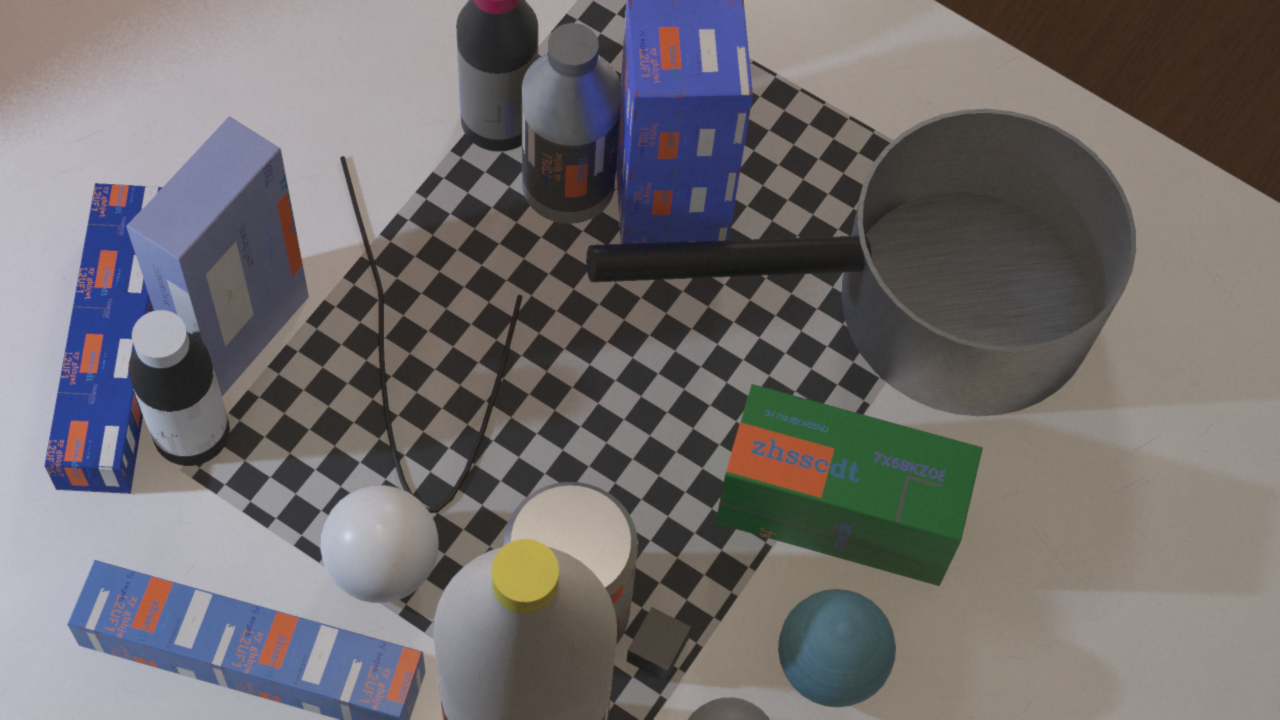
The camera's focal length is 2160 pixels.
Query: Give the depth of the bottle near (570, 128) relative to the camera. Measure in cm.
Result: 130 cm
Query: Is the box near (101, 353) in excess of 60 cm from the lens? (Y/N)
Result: Y
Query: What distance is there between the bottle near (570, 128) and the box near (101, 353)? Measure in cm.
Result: 31 cm
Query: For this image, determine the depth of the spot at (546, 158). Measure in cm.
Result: 134 cm
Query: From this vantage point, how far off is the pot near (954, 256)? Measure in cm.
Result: 140 cm
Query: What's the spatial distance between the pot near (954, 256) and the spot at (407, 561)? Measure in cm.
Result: 42 cm
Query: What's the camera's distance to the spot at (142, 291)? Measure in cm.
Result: 133 cm
